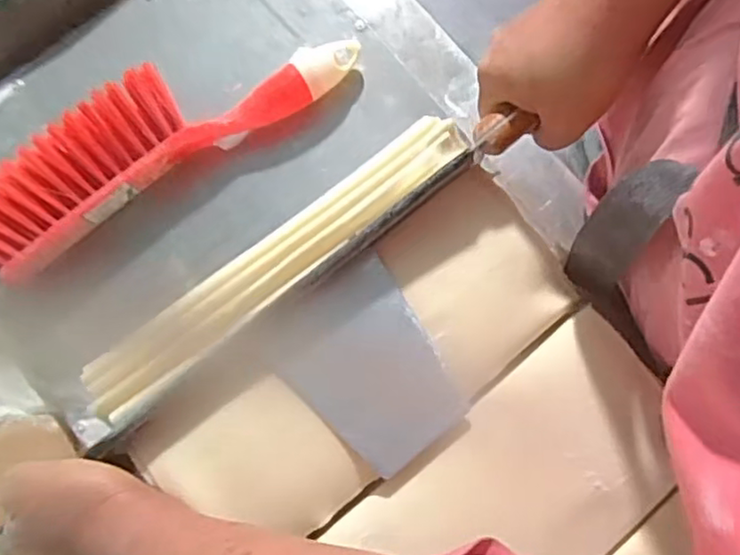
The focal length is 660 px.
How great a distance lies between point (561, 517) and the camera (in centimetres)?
34.8

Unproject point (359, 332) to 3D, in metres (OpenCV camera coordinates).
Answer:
(-0.006, 0.030, 0.363)

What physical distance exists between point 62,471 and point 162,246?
192 mm

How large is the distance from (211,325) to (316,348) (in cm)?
5.9

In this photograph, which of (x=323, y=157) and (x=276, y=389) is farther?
(x=323, y=157)

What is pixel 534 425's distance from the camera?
1.184 feet

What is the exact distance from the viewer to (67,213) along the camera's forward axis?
44.7 centimetres

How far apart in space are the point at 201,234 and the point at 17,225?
0.394ft

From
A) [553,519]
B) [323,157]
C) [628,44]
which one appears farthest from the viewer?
[323,157]

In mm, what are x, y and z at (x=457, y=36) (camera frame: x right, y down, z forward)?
(195, -536, 1462)

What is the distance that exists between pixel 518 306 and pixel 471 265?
3.5cm

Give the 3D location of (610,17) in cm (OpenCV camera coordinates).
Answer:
(11.4, -12.3, 31.1)

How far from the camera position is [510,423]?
0.361 metres

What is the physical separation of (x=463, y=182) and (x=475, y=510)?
7.25 inches

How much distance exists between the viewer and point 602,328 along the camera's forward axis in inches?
14.82

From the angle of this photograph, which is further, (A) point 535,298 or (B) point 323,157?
(B) point 323,157

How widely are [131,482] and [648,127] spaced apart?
314 millimetres

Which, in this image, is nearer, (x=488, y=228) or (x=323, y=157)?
(x=488, y=228)

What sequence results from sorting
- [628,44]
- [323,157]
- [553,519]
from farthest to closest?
[323,157] → [553,519] → [628,44]

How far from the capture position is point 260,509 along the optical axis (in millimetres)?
358

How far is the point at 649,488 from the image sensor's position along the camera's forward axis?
0.358m

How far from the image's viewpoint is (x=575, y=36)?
32.3 centimetres

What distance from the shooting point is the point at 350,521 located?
349 millimetres
